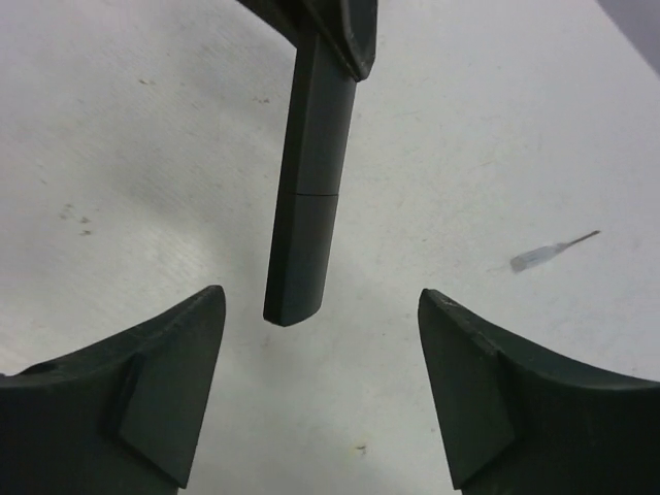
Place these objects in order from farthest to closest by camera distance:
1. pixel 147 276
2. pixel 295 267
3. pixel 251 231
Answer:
pixel 251 231 → pixel 147 276 → pixel 295 267

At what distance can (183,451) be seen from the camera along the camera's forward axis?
0.351 feet

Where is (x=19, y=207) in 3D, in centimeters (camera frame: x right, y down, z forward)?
(-17.7, -2.2, 23.0)

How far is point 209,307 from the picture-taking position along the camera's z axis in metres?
0.13

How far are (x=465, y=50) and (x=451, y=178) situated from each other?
141 mm

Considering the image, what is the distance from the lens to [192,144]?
276 mm

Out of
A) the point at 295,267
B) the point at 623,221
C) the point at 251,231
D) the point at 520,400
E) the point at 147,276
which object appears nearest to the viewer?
the point at 520,400

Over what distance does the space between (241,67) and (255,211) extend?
111 mm

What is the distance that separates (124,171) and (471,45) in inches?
13.59

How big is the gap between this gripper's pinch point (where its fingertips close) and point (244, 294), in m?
0.13

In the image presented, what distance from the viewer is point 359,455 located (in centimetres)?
28.2

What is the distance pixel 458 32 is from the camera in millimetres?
397

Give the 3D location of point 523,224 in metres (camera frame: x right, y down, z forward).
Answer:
(0.186, -0.021, 0.385)

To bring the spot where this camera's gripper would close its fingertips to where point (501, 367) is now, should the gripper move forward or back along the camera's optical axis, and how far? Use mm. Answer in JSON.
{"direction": "back", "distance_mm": 68}

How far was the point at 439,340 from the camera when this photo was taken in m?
0.12

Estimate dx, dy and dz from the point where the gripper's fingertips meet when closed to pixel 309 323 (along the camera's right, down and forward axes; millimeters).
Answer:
(-10, 35, 136)

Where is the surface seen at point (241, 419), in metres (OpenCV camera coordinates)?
(-0.054, 0.110, 0.256)

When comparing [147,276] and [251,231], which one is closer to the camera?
[147,276]

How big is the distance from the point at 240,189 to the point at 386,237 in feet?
0.39

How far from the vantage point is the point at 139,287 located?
24.7 centimetres

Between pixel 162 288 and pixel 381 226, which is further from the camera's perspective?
pixel 381 226

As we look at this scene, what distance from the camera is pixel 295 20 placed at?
0.14m

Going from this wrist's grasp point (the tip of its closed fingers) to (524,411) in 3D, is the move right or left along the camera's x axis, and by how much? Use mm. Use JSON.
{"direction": "right", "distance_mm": 38}

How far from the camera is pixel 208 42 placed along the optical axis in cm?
29.4

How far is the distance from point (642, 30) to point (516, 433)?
0.68m

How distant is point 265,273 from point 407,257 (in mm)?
117

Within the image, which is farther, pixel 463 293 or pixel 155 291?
pixel 463 293
